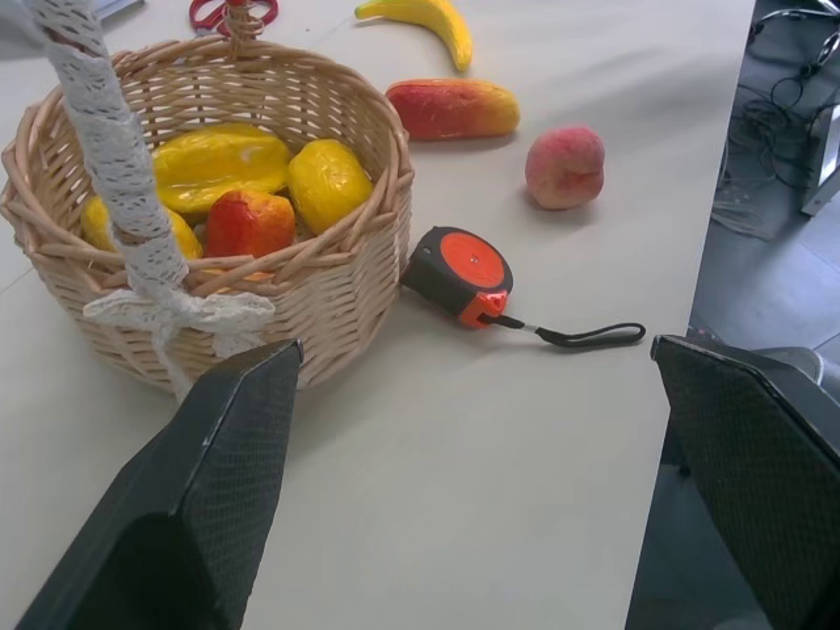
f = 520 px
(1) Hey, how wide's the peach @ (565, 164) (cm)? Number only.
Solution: 5.3
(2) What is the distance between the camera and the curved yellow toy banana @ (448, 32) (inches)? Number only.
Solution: 21.1
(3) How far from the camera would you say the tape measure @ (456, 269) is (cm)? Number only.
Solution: 29.7
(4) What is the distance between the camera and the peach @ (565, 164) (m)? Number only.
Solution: 0.350
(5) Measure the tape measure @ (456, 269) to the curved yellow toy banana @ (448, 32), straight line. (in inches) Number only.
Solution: 14.2
